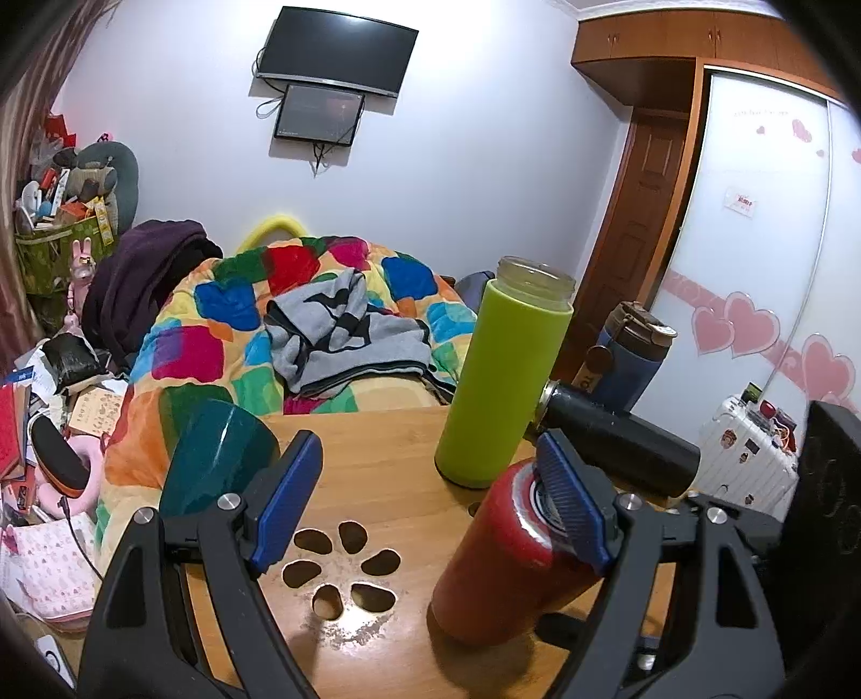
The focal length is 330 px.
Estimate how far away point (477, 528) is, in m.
0.113
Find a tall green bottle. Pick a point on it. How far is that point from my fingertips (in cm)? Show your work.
Where the fingertips would meet: at (429, 434), depth ≈ 13.1 cm
Tall green bottle: at (524, 314), depth ≈ 19.2 cm
Ahead = object depth - fingertip depth = 19.2 - 13.1 = 6.1 cm
Right of the fingertips ≈ 5.7 cm
Down from the fingertips ≈ -5.5 cm
Total distance = √(ahead² + right² + down²) = √(6.1² + 5.7² + (-5.5)²) = 10.0 cm
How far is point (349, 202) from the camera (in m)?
1.615
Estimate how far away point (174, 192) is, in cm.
117.5
